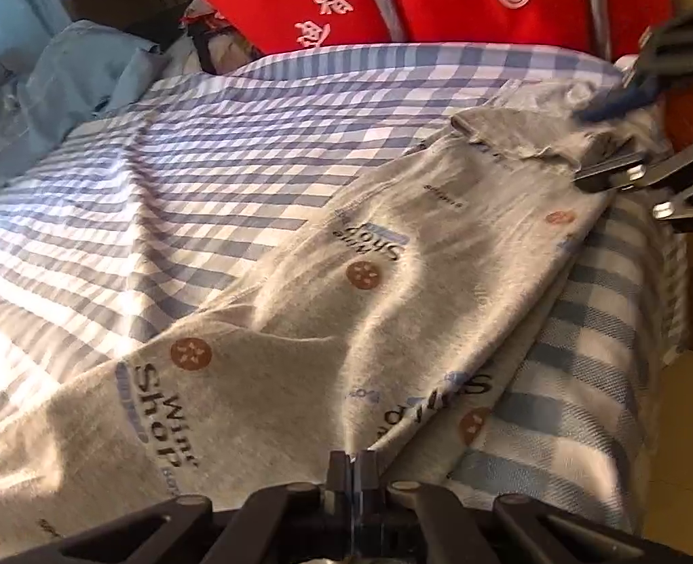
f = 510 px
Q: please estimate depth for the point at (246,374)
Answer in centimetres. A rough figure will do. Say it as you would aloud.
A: Twenty centimetres
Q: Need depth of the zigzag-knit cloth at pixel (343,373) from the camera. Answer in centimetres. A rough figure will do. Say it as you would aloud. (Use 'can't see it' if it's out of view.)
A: can't see it
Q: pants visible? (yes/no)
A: Yes
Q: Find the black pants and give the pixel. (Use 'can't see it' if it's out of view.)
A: can't see it
